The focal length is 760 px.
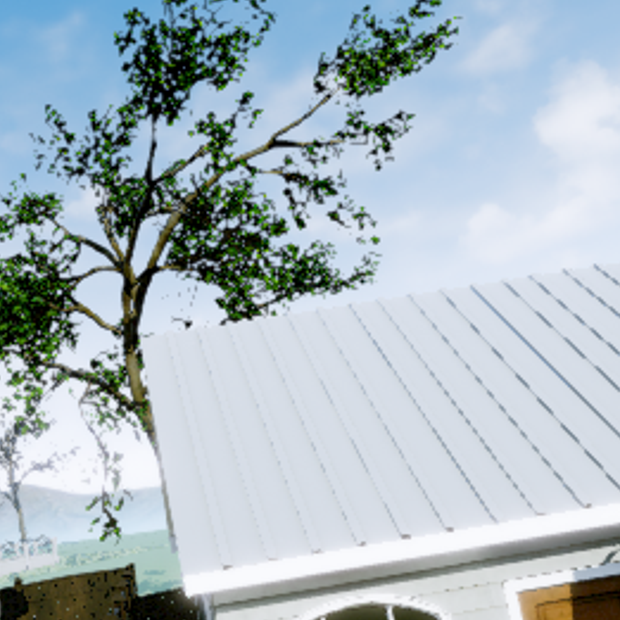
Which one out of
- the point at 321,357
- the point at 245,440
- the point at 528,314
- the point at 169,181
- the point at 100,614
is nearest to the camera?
the point at 245,440

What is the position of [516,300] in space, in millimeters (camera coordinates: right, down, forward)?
(2974, -64, 12333)

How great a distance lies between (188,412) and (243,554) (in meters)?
2.53

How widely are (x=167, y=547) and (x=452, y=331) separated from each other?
206ft

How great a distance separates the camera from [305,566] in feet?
25.4

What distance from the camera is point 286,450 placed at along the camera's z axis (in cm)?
922

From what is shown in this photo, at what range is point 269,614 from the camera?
26.2 ft

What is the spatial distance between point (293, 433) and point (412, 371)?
6.77 ft

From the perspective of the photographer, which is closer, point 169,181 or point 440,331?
point 440,331

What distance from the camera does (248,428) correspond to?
9.57 metres

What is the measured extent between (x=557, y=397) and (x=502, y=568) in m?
2.49

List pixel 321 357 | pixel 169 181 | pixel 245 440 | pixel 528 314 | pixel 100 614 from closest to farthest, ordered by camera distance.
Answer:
pixel 245 440 < pixel 321 357 < pixel 528 314 < pixel 100 614 < pixel 169 181

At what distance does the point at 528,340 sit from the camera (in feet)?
36.9

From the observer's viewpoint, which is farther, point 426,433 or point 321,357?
point 321,357

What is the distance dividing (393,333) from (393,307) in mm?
760

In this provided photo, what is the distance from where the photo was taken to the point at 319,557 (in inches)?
307

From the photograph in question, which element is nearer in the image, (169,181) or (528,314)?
(528,314)

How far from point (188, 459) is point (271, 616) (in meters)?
2.10

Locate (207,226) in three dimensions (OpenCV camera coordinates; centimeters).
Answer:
(-295, -223, 2125)

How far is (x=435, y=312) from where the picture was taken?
39.5ft

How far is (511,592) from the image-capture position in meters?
8.59

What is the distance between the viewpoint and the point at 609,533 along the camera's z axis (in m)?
8.98

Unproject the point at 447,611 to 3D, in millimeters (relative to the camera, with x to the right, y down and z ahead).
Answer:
(1440, 3305, 8402)
